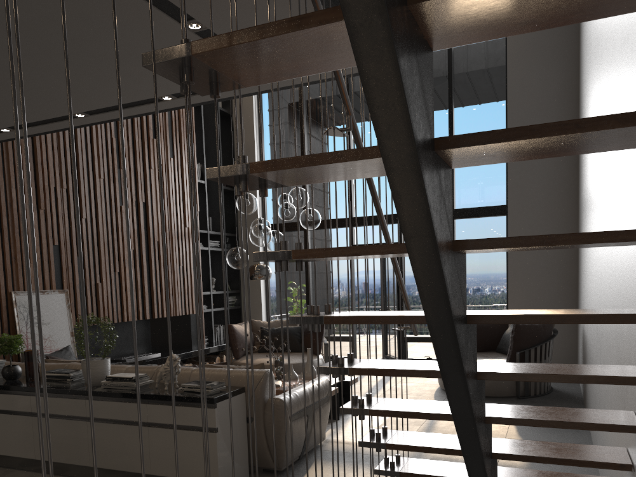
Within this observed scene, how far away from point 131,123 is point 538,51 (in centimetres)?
584

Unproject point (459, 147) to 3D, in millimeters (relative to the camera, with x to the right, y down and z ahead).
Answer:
(322, -202, 1315)

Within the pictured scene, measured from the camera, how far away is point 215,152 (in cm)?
1008

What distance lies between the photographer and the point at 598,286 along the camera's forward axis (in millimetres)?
4178

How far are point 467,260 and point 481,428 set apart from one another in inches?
283

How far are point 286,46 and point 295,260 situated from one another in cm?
69

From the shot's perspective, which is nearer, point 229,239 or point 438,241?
point 438,241

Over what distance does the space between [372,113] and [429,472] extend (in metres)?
2.20

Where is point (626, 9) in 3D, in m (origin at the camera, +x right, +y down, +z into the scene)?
(0.61, -0.44, 1.19)

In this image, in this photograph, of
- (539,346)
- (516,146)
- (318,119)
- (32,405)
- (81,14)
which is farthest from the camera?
(318,119)

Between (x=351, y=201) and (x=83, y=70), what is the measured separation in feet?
22.2

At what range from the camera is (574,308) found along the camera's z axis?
810 cm

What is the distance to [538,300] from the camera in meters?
8.30

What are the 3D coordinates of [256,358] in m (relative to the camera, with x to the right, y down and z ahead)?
(-0.86, 1.65, 7.55)

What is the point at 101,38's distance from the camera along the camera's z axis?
112 inches

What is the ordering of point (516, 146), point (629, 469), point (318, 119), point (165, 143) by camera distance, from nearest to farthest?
1. point (516, 146)
2. point (629, 469)
3. point (165, 143)
4. point (318, 119)

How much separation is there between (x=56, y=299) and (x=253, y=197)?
2.52 m

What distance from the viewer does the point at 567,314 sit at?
1.64m

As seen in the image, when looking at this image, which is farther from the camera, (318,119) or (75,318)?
(318,119)

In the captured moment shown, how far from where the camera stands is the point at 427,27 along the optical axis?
1231mm

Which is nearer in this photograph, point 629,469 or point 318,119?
point 629,469

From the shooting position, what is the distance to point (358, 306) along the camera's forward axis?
2.45 metres

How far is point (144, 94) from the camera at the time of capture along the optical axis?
366cm
